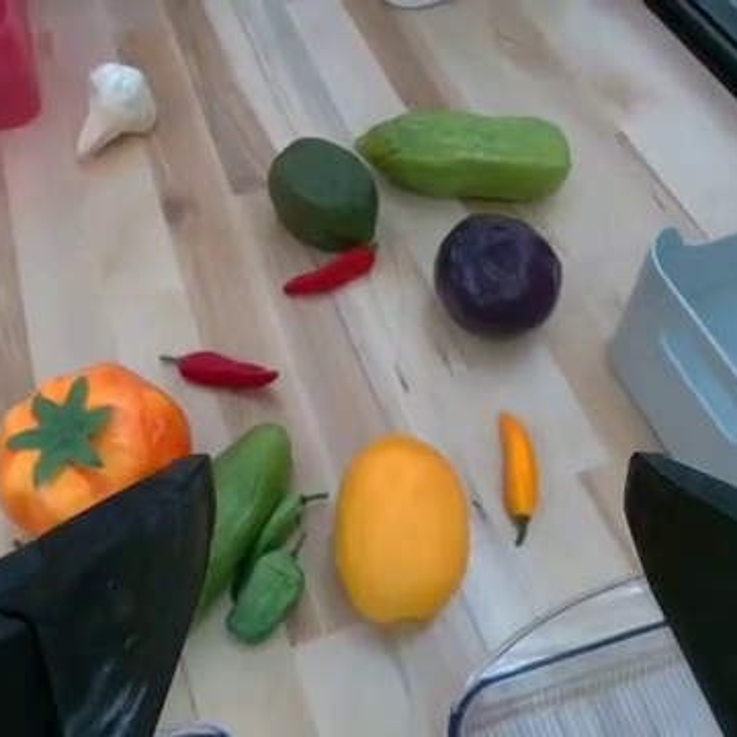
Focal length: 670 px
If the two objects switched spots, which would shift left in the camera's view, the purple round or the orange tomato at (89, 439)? the purple round
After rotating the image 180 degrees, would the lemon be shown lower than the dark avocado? no
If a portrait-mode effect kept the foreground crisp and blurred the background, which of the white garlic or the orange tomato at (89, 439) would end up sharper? the orange tomato
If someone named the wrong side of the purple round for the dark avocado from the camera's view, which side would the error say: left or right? right
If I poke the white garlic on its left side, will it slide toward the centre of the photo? yes
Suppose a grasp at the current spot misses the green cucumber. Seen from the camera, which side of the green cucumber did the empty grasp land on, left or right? left
